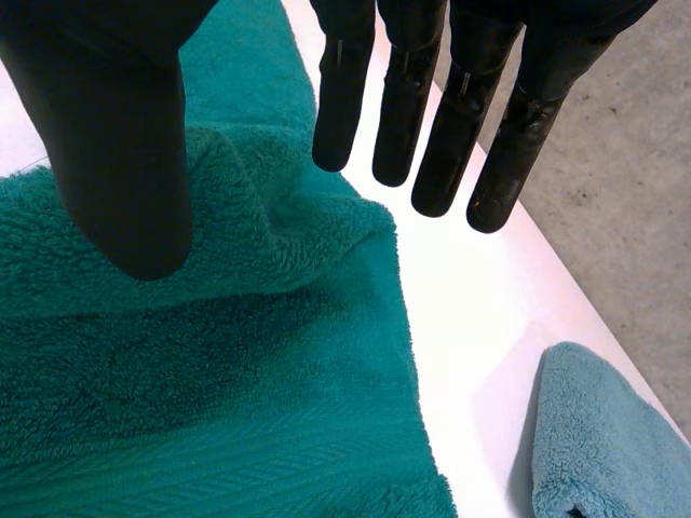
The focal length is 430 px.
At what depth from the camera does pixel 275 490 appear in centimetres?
14.8

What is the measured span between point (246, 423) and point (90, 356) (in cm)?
5.8

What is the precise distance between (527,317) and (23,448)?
1.360 ft

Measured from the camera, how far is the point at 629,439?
0.293m

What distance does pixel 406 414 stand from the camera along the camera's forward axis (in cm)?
19.9

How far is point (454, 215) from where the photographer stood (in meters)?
0.445

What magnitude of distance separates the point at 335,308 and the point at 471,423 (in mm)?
143

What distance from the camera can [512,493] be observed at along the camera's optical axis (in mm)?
263

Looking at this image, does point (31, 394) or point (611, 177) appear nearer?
point (31, 394)

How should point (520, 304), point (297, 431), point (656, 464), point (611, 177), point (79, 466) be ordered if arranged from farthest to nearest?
point (611, 177)
point (520, 304)
point (656, 464)
point (297, 431)
point (79, 466)

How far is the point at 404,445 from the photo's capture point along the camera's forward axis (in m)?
0.189

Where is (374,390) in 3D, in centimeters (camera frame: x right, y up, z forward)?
(1.5, -6.1, 19.4)

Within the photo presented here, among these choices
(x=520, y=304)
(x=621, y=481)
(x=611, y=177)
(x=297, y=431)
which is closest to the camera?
(x=297, y=431)

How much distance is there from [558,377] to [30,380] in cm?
34.7

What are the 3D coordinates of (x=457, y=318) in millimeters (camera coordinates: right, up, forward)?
(91, -50, 335)

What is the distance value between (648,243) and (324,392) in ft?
1.917

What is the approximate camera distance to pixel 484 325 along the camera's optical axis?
1.177 feet

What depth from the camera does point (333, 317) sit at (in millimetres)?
201

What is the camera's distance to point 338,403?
7.04 inches

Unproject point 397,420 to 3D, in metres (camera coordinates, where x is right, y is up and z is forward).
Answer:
(0.026, -0.075, 0.194)

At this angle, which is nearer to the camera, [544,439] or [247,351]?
[247,351]

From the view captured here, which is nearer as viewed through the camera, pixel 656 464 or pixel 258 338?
pixel 258 338

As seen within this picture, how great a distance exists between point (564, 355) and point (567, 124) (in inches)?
15.20
